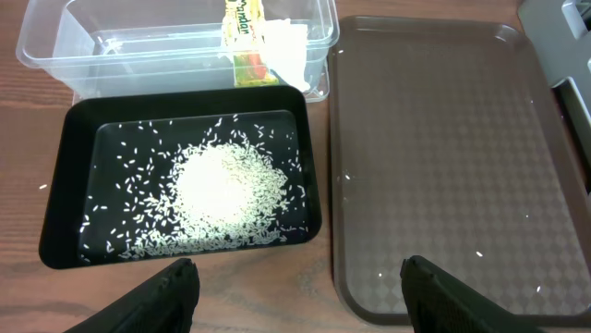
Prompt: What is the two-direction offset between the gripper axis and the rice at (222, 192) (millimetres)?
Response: left: 86 mm and down: 104 mm

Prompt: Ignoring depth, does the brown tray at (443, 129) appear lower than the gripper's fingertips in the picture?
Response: no

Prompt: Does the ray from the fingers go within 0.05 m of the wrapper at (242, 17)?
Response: no

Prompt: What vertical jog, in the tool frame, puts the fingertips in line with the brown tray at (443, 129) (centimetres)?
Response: down: 5.3 cm

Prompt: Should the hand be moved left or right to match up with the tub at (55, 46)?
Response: left

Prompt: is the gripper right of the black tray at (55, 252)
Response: yes

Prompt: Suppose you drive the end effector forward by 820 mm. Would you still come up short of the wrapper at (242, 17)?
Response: no

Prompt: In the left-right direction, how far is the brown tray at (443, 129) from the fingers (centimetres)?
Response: right: 18.6 cm

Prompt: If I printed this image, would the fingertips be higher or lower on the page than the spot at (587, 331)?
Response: higher

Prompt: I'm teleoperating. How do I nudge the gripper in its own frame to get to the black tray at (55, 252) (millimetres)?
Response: left: 236 mm, down: 130 mm and forward: 152 mm

